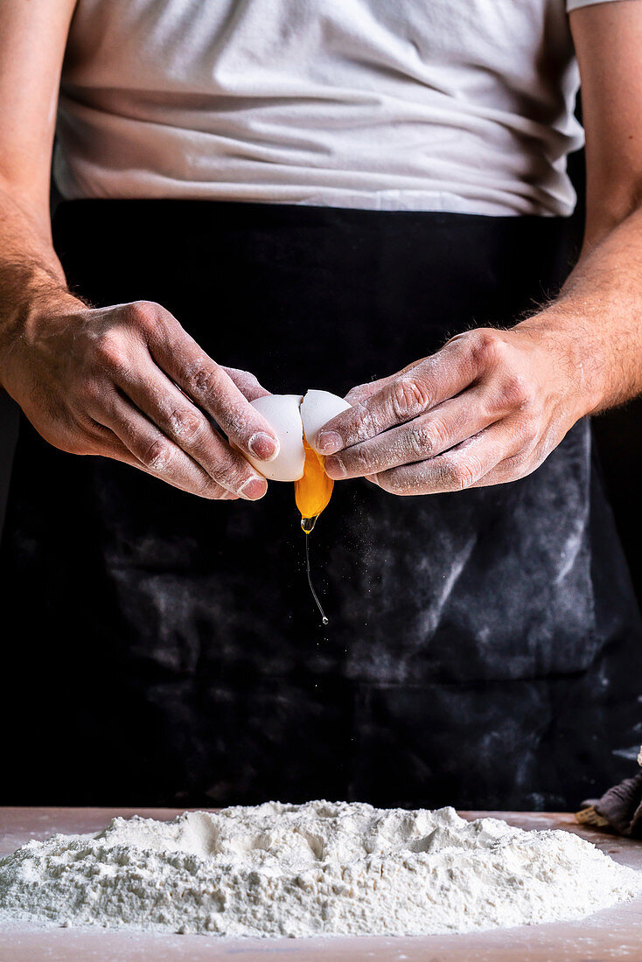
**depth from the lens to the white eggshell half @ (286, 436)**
about 73.6cm

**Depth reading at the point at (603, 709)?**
about 96.7cm

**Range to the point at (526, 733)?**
about 94.5cm

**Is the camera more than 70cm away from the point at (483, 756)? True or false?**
true

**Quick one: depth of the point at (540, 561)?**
about 94.5cm

